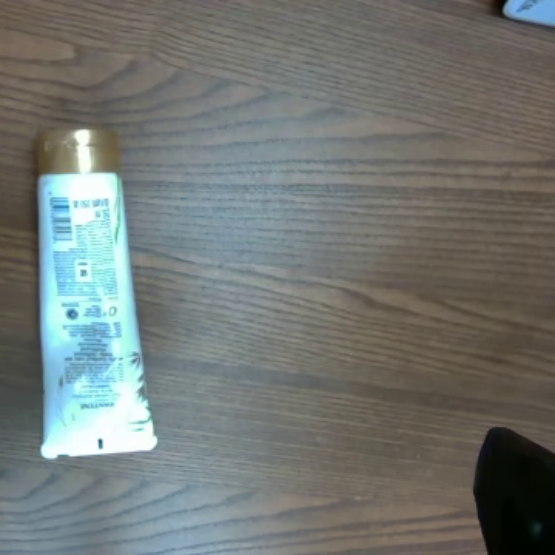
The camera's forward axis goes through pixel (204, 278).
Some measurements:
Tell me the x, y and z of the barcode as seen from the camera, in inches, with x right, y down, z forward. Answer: (-3.3, -1.7, 11.4)
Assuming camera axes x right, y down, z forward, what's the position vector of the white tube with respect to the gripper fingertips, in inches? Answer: (-2.7, 2.0, 9.0)
